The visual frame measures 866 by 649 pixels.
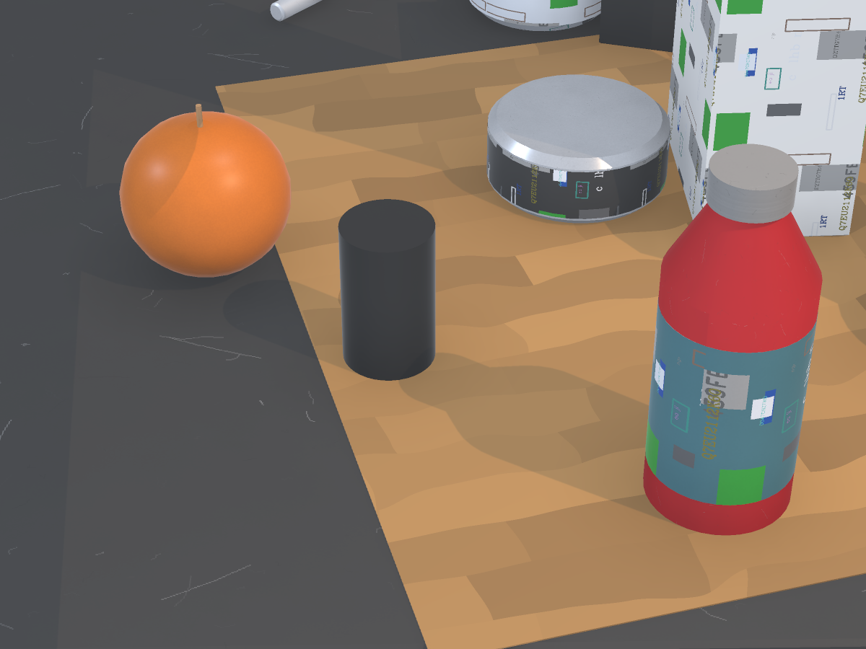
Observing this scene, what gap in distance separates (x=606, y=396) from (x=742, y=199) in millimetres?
158

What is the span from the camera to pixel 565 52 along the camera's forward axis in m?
1.002

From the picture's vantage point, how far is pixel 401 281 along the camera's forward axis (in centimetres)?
74.7

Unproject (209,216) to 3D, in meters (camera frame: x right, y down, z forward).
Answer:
(-0.093, -0.045, 0.791)

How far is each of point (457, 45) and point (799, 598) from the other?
432mm

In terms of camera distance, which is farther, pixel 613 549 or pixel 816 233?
pixel 816 233

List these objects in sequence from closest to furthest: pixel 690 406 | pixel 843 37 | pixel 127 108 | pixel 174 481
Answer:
pixel 690 406 < pixel 174 481 < pixel 843 37 < pixel 127 108

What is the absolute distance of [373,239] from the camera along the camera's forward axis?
74.5cm

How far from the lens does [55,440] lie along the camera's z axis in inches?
29.36

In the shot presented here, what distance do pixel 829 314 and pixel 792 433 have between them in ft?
0.464

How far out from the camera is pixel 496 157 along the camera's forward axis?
87.3 cm

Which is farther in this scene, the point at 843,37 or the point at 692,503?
the point at 843,37

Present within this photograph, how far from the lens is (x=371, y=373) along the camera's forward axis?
77.5 cm

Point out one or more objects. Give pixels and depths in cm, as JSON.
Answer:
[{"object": "bottle", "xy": [732, 350], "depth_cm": 65.0}]

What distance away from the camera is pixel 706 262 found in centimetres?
64.4

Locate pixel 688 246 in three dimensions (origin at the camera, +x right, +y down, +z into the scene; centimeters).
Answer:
(8.8, -2.7, 65.2)

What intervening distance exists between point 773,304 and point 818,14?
0.200m

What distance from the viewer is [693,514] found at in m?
0.698
